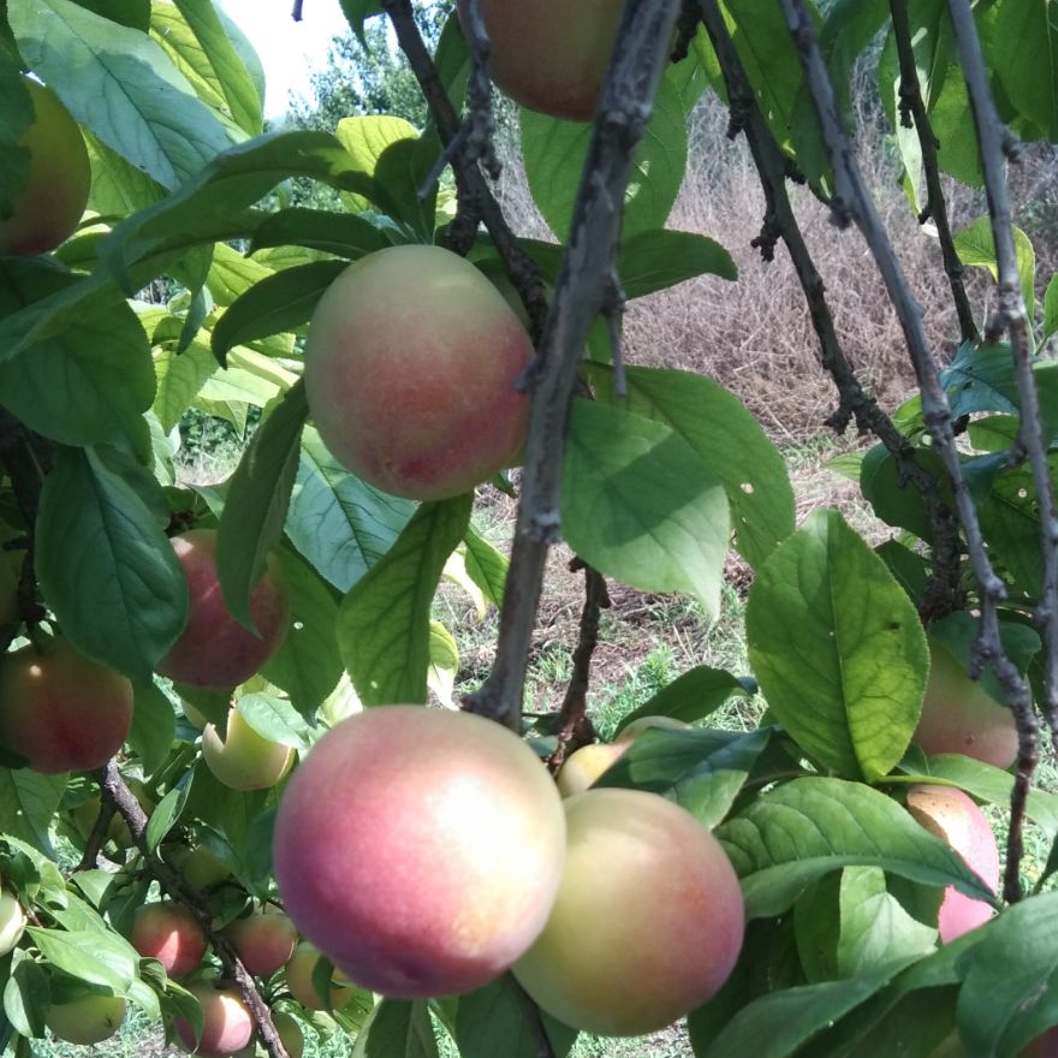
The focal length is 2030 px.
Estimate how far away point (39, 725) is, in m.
0.533
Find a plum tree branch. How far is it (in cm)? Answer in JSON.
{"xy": [259, 1017], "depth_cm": 83.7}
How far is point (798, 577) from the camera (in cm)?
39.4
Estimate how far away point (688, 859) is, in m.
0.345
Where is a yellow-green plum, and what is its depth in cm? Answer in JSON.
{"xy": [418, 849], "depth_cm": 32.7}
